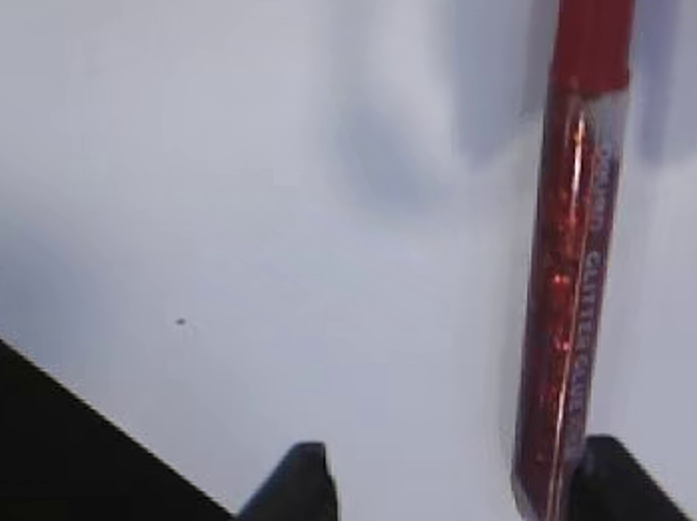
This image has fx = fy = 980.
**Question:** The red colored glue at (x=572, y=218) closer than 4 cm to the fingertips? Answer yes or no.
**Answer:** No

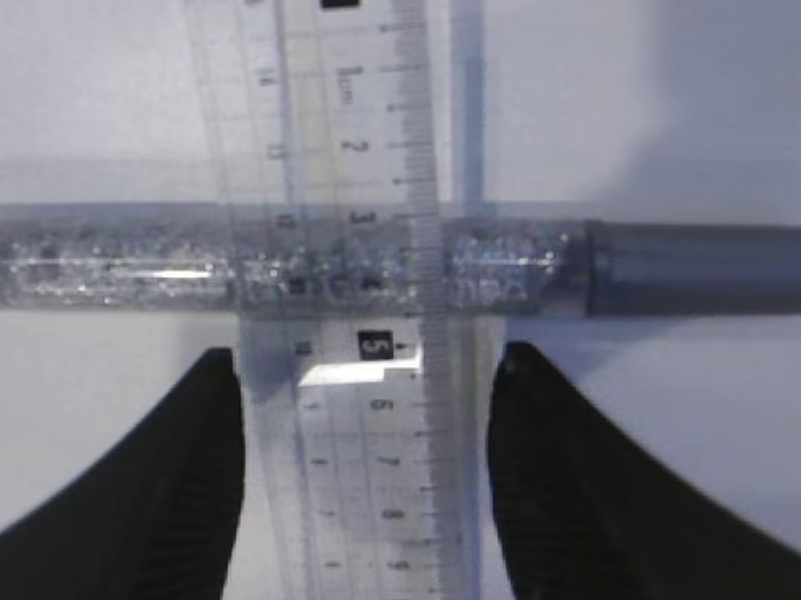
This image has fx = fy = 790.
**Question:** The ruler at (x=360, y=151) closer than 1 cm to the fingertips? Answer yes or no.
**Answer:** No

